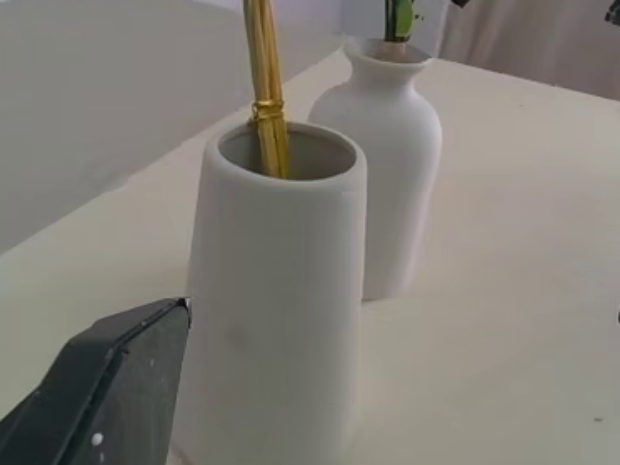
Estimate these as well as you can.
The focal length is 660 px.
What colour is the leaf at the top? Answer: The leaf is green.
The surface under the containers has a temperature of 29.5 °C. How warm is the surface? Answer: The surface is at 29.5 °C.
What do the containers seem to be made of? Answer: Matte ceramic
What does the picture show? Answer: Two white vases stand on a pale surface, the nearer one holding a tied bundle of straw-coloured stalks and the other holding a green stem.
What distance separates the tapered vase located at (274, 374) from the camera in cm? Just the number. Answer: 23.8
